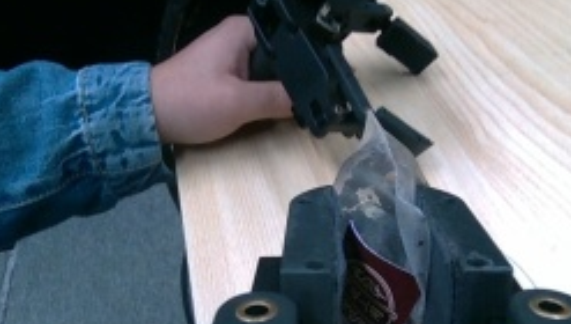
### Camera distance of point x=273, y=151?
Its depth is about 33.3 centimeters.

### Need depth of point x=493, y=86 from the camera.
Roughly 33.6 centimeters from the viewpoint.

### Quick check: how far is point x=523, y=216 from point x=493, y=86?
roughly 11.6 centimeters

